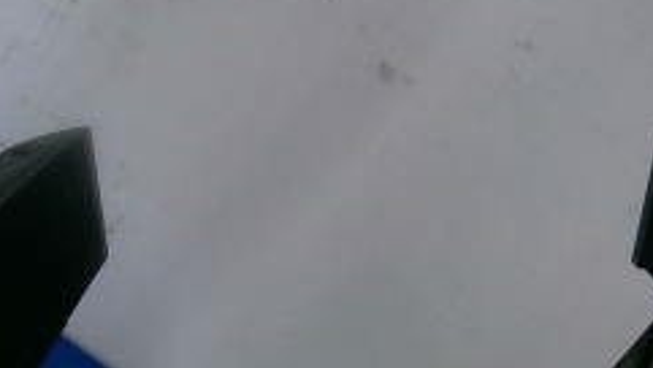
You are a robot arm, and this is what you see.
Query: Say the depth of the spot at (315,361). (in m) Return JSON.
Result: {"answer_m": 0.280}
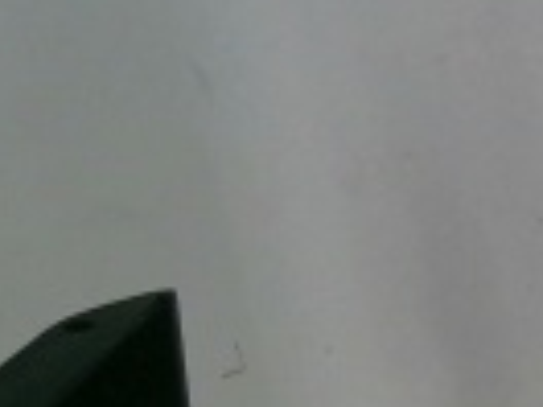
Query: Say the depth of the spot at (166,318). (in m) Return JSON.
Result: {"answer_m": 0.097}
